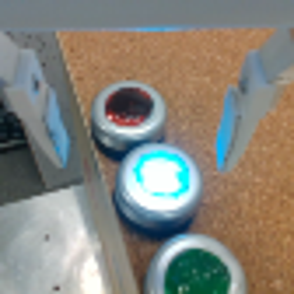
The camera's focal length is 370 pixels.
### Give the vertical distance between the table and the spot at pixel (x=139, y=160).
approximately 42 millimetres

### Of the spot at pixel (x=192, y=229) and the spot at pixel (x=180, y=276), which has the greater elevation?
the spot at pixel (x=180, y=276)

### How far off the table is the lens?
approximately 282 millimetres

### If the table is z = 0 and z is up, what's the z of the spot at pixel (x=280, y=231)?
approximately 0 millimetres

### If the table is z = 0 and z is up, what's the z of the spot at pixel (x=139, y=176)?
approximately 44 millimetres

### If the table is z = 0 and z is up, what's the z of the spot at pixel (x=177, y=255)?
approximately 37 millimetres

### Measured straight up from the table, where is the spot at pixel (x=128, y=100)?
approximately 39 millimetres

